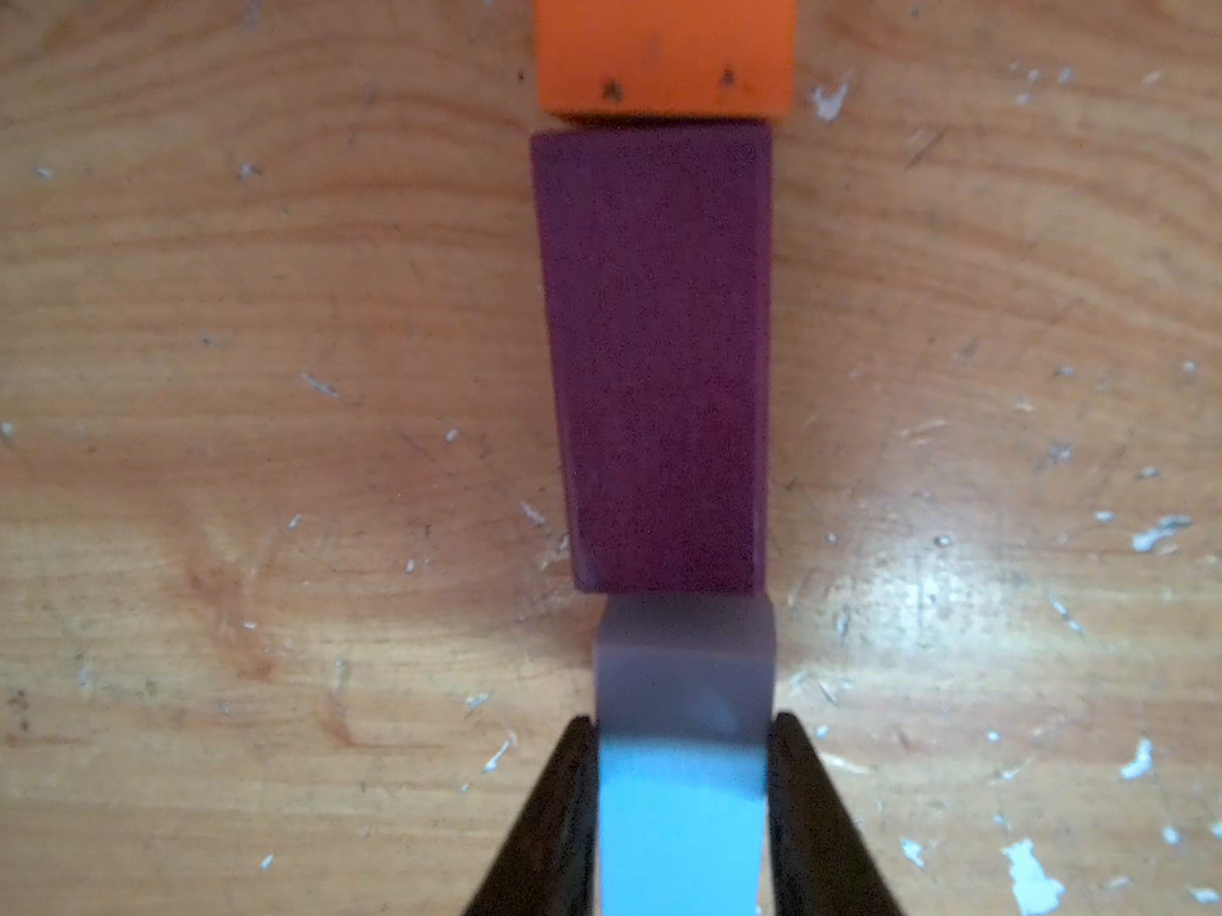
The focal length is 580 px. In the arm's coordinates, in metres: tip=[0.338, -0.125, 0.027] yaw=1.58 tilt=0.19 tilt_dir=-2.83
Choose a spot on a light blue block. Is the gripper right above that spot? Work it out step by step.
Light blue block: pixel (681, 790)
Going straight down, the gripper lands at: (683, 743)
Error right in the picture ≈ 0.000 m
Error up in the picture ≈ 0.000 m
Picture right, in the arm's axes = (cos(yaw), sin(yaw)) = (cos(1.58), sin(1.58)) = (-0.009, 1.000)
Picture up, in the arm's axes = (-sin(yaw), cos(yaw)) = (-1.000, -0.009)
Move = error right × picture right + error up × picture up = 0.000 × (-0.009, 1.000) + 0.000 × (-1.000, -0.009) = (0.000, 0.000) m
New position = tip + move = (0.338, -0.125) + (0.000, 0.000) = (0.338, -0.125) m
Length of the move = √(0.000² + 0.000²) = 0.000 m
Lined up (within 0.02 m)? 0.000 < 0.02, so yes
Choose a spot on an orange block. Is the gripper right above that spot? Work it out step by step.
Orange block: pixel (664, 0)
Going straight down, the gripper lands at: (683, 743)
Error right in the picture ≈ -0.002 m
Error up in the picture ≈ 0.099 m
Picture right, in the arm's axes = (cos(yaw), sin(yaw)) = (cos(1.58), sin(1.58)) = (-0.009, 1.000)
Picture up, in the arm's axes = (-sin(yaw), cos(yaw)) = (-1.000, -0.009)
Move = error right × picture right + error up × picture up = -0.002 × (-0.009, 1.000) + 0.099 × (-1.000, -0.009) = (-0.099, -0.003) m
New position = tip + move = (0.338, -0.125) + (-0.099, -0.003) = (0.239, -0.128) m
Length of the move = √((-0.099)² + (-0.003)²) = 0.099 m
Lined up (within 0.02 m)? 0.099 ≥ 0.02, so no
